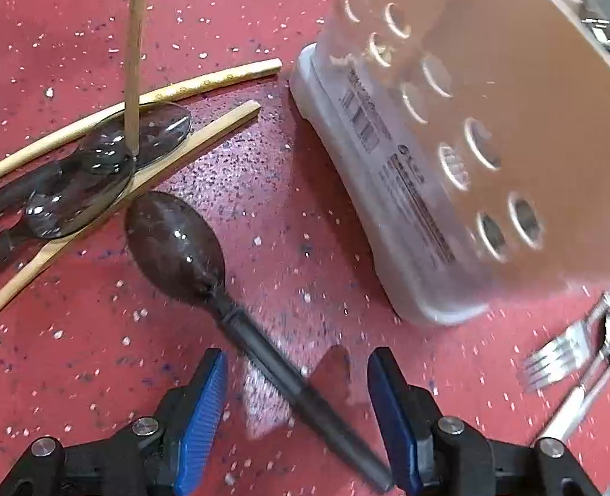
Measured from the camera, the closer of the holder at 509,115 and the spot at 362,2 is the holder at 509,115.
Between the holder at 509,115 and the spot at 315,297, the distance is 97 millimeters.
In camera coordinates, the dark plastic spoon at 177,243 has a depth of 112 millimeters.
